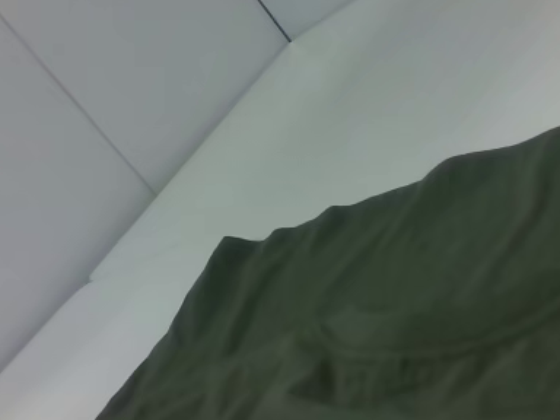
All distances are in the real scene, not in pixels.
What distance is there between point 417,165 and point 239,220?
249 millimetres

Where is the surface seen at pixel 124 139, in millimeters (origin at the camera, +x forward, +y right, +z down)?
(1241, -220, -100)

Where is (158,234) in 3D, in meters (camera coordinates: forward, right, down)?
(1.043, -0.144, 0.029)

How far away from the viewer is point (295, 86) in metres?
1.18

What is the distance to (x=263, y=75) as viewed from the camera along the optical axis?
141.0cm

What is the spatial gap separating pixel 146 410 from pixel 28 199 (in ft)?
1.98

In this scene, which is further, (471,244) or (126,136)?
(126,136)

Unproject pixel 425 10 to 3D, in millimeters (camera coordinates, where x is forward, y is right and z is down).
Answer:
(1021, 166, -228)

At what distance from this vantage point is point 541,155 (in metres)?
0.52

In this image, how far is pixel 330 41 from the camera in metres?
1.26

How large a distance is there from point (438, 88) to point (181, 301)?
289 mm

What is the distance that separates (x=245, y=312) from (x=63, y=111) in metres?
0.66

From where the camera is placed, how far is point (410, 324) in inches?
17.92

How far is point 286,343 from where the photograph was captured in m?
0.54

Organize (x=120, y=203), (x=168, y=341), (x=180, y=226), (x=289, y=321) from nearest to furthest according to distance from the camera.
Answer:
1. (x=289, y=321)
2. (x=168, y=341)
3. (x=180, y=226)
4. (x=120, y=203)

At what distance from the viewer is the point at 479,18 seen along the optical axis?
85.6 centimetres

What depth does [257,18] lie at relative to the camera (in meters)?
1.46

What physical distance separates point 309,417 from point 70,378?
0.43 metres

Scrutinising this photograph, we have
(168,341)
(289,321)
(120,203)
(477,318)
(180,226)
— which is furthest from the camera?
(120,203)

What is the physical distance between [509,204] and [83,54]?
2.827 feet

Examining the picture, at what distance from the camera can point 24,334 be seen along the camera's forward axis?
1.07m

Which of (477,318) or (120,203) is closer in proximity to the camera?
(477,318)

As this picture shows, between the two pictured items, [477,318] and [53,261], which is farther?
[53,261]
